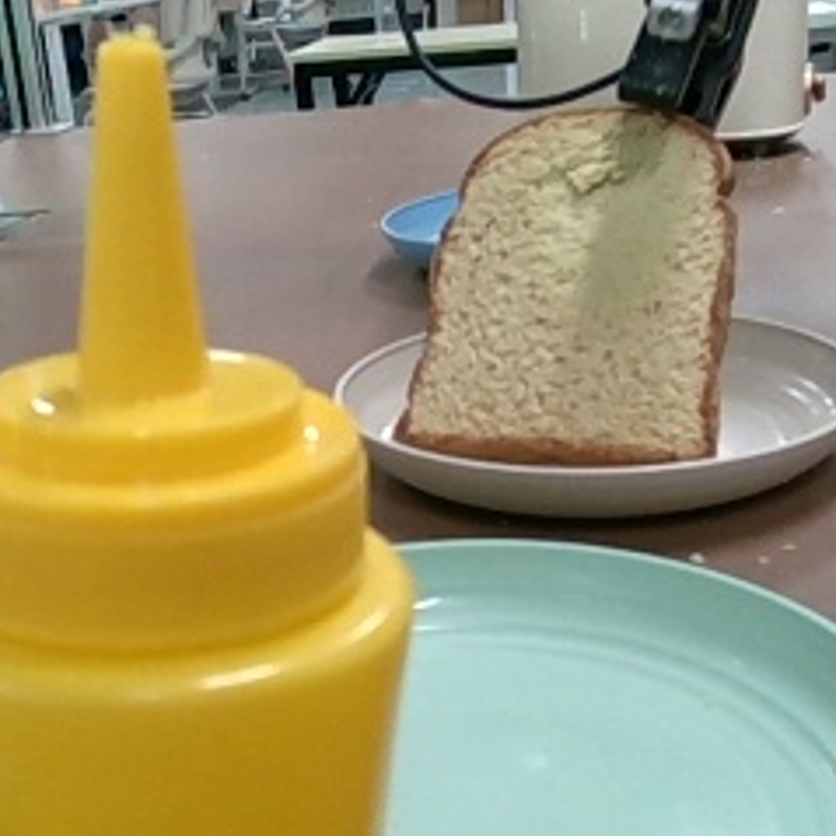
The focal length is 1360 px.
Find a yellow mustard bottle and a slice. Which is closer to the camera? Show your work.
Yellow mustard bottle: pixel (155, 655), depth ≈ 9.6 cm
Slice: pixel (582, 281), depth ≈ 48.7 cm
Depths: 9.6 < 48.7
Closer: yellow mustard bottle
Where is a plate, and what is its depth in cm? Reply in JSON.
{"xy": [669, 820], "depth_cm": 29.3}
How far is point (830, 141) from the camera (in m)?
1.104
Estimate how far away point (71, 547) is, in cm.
9.3
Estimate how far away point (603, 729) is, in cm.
32.8
